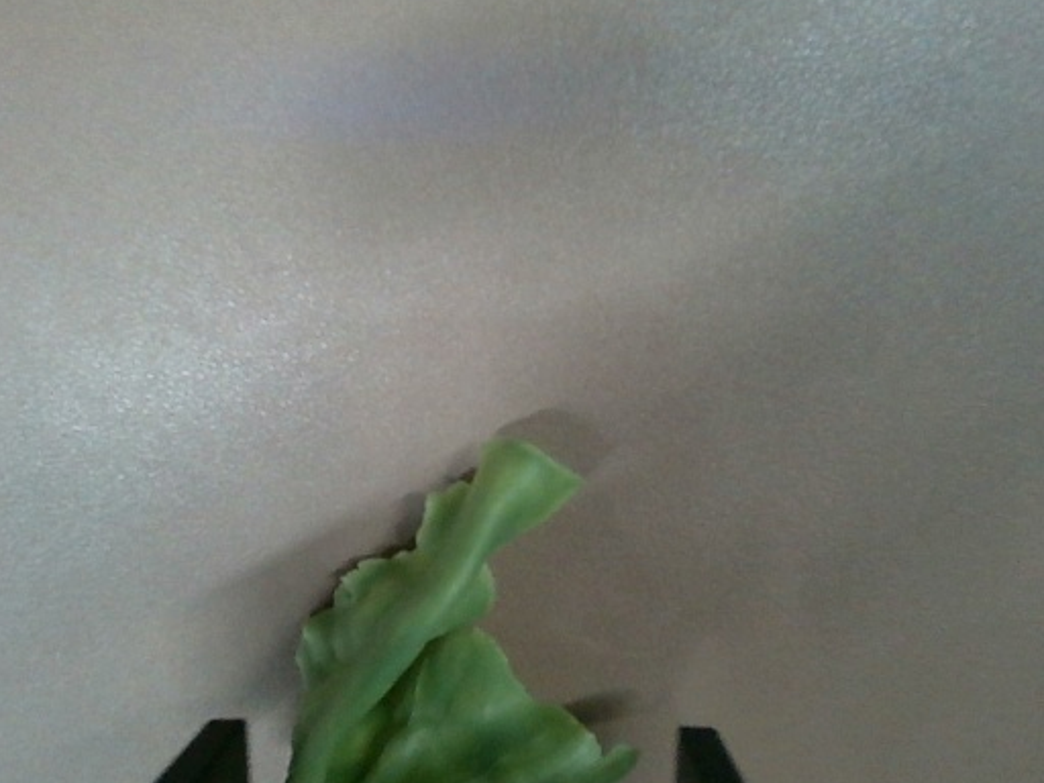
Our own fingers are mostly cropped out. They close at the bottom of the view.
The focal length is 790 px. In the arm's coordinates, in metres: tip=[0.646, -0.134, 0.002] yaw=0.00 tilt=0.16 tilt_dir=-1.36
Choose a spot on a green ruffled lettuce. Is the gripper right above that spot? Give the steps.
Green ruffled lettuce: pixel (419, 757)
Going straight down, the gripper lands at: (462, 770)
Error right in the image ≈ -0.007 m
Error up in the image ≈ 0.016 m
Image right, in the arm's axes = (cos(yaw), sin(yaw)) = (cos(0.00), sin(0.00)) = (1.000, 0.000)
Image up, in the arm's axes = (-sin(yaw), cos(yaw)) = (0.000, 1.000)
Move = error right * image right + error up * image up = -0.007 * (1.000, 0.000) + 0.016 * (0.000, 1.000) = (-0.007, 0.016) m
New position = tip + move = (0.646, -0.134) + (-0.007, 0.016) = (0.639, -0.118) m
Distance to move = sqrt((-0.007)^2 + 0.016^2) = 0.017 m
Lined up (within 0.02 m)? 0.017 < 0.02, so yes
